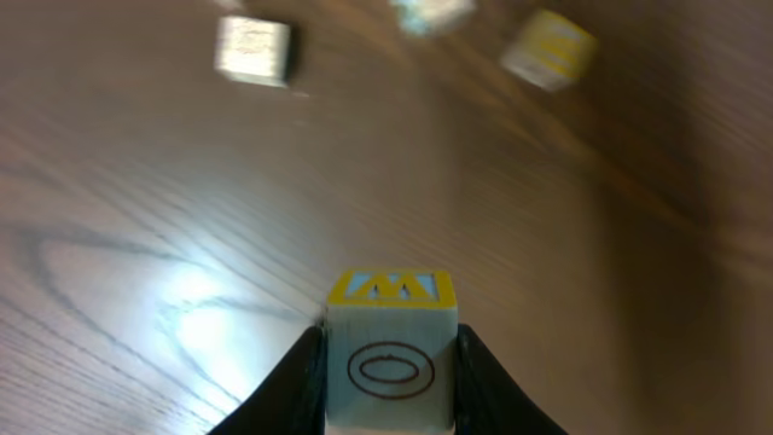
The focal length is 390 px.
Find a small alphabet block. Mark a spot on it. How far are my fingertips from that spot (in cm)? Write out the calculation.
Where the fingertips would meet: pixel (382, 359), depth ~ 9.5 cm
Small alphabet block: pixel (393, 318), depth ~ 8.4 cm
Forward = object depth - fingertip depth = 8.4 - 9.5 = -1.1 cm
Right of the fingertips ~ 0.2 cm
Down from the fingertips ~ -1.3 cm
Total distance = sqrt(forward**2 + right**2 + down**2) = sqrt((-1.1)**2 + 0.2**2 + (-1.3)**2) = 1.7 cm
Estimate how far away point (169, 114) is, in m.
0.24
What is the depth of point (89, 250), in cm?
24.7
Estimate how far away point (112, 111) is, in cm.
24.2
